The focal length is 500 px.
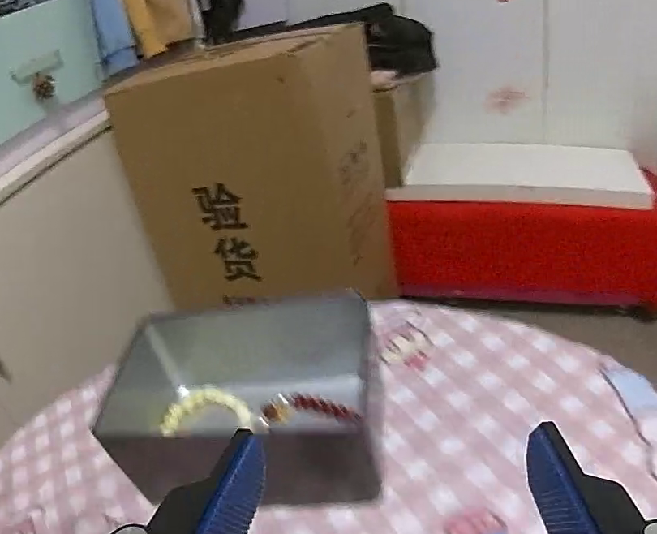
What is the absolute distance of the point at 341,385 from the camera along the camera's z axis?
31.6cm

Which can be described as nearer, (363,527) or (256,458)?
(256,458)

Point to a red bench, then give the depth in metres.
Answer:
[530, 240], 1.187 metres

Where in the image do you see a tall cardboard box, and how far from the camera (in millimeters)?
(254, 167), 879 millimeters

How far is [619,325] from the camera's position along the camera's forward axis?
4.030 ft

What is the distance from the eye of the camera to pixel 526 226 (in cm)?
117.1

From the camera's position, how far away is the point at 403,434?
275 millimetres

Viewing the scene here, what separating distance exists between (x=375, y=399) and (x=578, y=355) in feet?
0.47

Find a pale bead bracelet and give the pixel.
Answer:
[198, 402]

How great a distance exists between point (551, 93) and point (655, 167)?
0.41 metres

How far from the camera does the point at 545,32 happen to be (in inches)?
47.46

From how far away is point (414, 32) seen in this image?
114.8 cm

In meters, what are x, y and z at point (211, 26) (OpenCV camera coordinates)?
(-0.337, -0.666, 1.254)

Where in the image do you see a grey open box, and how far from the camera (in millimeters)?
(254, 394), 322 millimeters

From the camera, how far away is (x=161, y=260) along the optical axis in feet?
3.64

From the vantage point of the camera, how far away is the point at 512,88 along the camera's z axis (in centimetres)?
133.3

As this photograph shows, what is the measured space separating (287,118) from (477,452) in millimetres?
665

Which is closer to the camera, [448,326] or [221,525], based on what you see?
[221,525]

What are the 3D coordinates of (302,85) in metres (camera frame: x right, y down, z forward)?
(-0.047, -0.290, 0.769)

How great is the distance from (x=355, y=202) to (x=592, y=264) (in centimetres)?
65.6

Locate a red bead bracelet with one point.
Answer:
(323,406)

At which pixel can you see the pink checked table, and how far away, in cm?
(481, 475), 24.0 cm
